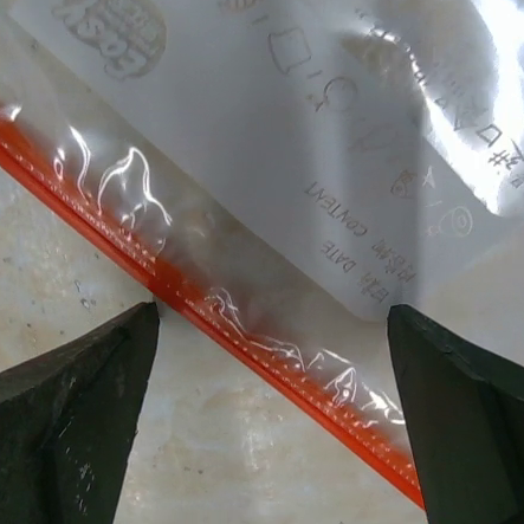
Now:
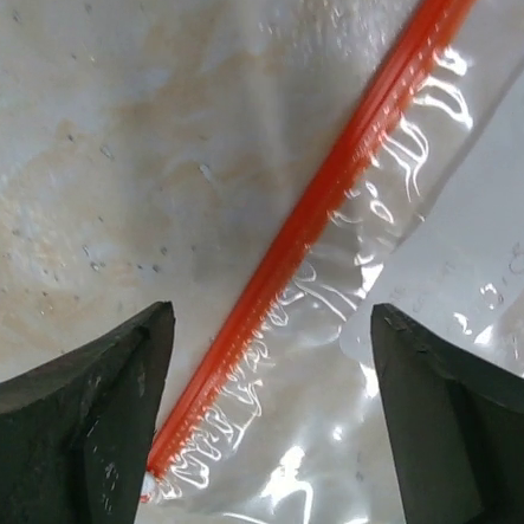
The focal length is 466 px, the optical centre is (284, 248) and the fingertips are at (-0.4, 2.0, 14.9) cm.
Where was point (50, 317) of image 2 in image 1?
[32, 349]
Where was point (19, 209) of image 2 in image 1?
[13, 237]
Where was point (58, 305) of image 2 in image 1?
[42, 338]
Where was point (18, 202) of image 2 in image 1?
[12, 230]
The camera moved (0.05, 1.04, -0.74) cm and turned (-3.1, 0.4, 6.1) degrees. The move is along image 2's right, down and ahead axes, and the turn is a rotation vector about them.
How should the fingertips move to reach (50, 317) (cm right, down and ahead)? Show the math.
In image 1: (32, 349)
Lens distortion: small
With the camera's turn undone = (32, 349) rotated by (3.1, -0.4, -6.1) degrees = (42, 349)
Parallax in y = 349 − 317 = 32 px
Pixels from centre = 349 − 248 = 101 px
Depth = (focal length × move down − pixels from centre × move ahead) ÷ parallax = (466 × 1.04 − 101 × (-0.74)) ÷ 32 = (484.64 − (-74.74)) ÷ 32 = 559.38 ÷ 32 = 17.5 cm
Right of the camera = (x − centre x) × depth ÷ focal length = (50 − 284) × 17.5 ÷ 466 = -8.8 cm
Down from the camera = (y − centre y) × depth ÷ focal length = (317 − 248) × 17.5 ÷ 466 = 2.6 cm
Offset = (right, down, depth) − fingertips = (-8.8, 2.6, 17.5) − (-0.4, 2.0, 14.9) = (-8.4, 0.6, 2.6) cm
Is that point where the fingertips would close? no
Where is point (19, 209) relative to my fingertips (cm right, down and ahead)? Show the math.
In image 1: (13, 237)
Lens distortion: small
With the camera's turn undone = (13, 237) rotated by (3.1, -0.4, -6.1) degrees = (7, 241)
Parallax in y = 241 − 209 = 32 px
Pixels from centre = 241 − 248 = -7 px
Depth = (focal length × move down − pixels from centre × move ahead) ÷ parallax = (466 × 1.04 − (-7) × (-0.74)) ÷ 32 = (484.64 − 5.18) ÷ 32 = 479.46 ÷ 32 = 15.0 cm
Right of the camera ≈ -8.7 cm
Down from the camera ≈ -1.3 cm
Offset = (right, down, depth) − fingertips = (-8.7, -1.3, 15.0) − (-0.4, 2.0, 14.9) = (-8.3, -3.3, 0.1) cm
Is that point where the fingertips would close? no
